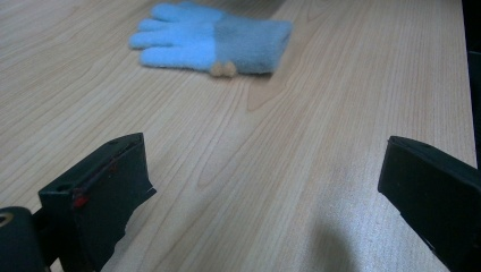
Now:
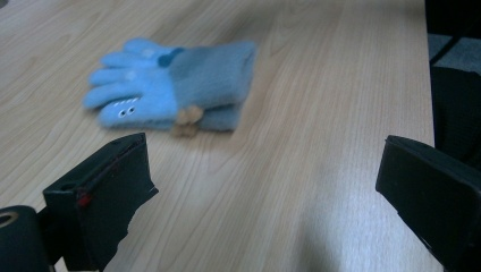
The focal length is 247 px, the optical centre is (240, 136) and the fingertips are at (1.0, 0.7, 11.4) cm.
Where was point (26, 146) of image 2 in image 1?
[69, 76]
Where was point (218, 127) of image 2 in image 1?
[258, 71]
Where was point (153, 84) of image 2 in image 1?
[196, 38]
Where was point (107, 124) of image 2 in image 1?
[147, 64]
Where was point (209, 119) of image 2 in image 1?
[248, 67]
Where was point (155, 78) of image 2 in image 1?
[199, 33]
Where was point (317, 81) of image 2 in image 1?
[352, 45]
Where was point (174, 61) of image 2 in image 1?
[220, 24]
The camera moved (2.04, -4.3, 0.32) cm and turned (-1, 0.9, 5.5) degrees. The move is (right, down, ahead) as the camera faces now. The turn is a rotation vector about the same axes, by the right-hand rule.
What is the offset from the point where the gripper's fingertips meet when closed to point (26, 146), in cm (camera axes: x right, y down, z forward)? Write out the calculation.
Same point in image 1: (69, 76)
Lens distortion: small
Corrected for the turn = (69, 76) rotated by (1, -0.9, -5.5) degrees = (57, 88)
Shift in y = 88 - 146 = -58 px
Pixels from centre = 88 - 136 = -48 px
Depth = (focal length * move down - pixels from centre * move ahead) / shift = (247 * (-4.3) - (-48) * 0.32) / (-58) = (-1062.1 - (-15.36)) / (-58) = -1046.74 / (-58) = 18.0 cm
Right of the camera ~ -15.8 cm
Down from the camera ~ 0.8 cm
Offset = (right, down, depth) - fingertips = (-15.8, 0.8, 18.0) - (1.0, 0.7, 11.4) = (-16.8, 0.1, 6.6) cm
Is that point where the fingertips would close? no
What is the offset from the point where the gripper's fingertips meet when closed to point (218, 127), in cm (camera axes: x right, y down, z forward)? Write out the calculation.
Same point in image 1: (258, 71)
Lens distortion: small
Corrected for the turn = (258, 71) rotated by (1, -0.9, -5.5) degrees = (248, 65)
Shift in y = 65 - 127 = -62 px
Pixels from centre = 65 - 136 = -71 px
Depth = (focal length * move down - pixels from centre * move ahead) / shift = (247 * (-4.3) - (-71) * 0.32) / (-62) = (-1062.1 - (-22.72)) / (-62) = -1039.38 / (-62) = 16.8 cm
Right of the camera = (x - centre x) * depth / focal length = (218 - 240) * 16.8 / 247 = -1.5 cm
Down from the camera = (y - centre y) * depth / focal length = (127 - 136) * 16.8 / 247 = -0.6 cm
Offset = (right, down, depth) - fingertips = (-1.5, -0.6, 16.8) - (1.0, 0.7, 11.4) = (-2.5, -1.3, 5.4) cm
Is that point where the fingertips would close? no
